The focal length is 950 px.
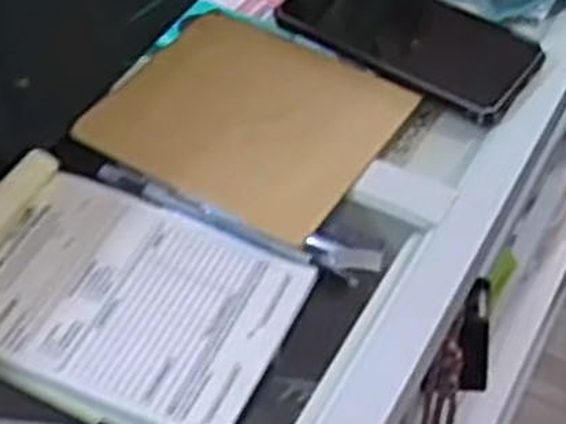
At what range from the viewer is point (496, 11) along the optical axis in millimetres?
605

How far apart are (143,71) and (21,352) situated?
0.195 metres

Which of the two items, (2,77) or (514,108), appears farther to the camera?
(514,108)

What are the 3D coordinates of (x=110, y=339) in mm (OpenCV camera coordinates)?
(-81, 60, 469)

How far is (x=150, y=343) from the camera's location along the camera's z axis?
46.7cm

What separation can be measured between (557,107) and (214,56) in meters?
0.212

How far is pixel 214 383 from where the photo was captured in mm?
454

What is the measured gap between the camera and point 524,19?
0.599 metres

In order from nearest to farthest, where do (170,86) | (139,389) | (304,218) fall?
(139,389) → (304,218) → (170,86)

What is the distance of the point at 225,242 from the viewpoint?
499 mm

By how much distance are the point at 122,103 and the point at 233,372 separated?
0.629 ft

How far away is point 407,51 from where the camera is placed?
1102mm

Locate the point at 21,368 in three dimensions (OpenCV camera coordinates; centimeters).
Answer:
(-11.9, 7.2, 46.2)

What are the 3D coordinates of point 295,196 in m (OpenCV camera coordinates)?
(0.007, -0.009, 0.525)

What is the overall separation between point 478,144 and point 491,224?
0.060 m

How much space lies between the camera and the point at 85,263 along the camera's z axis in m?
0.495

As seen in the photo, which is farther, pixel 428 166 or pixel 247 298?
pixel 428 166

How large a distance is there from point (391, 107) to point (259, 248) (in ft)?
0.409

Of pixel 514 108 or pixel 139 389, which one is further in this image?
pixel 514 108

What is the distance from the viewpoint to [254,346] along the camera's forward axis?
0.465 metres

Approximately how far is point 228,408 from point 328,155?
0.526 feet

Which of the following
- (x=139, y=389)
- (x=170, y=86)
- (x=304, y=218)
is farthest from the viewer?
(x=170, y=86)

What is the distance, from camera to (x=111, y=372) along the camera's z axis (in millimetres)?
460
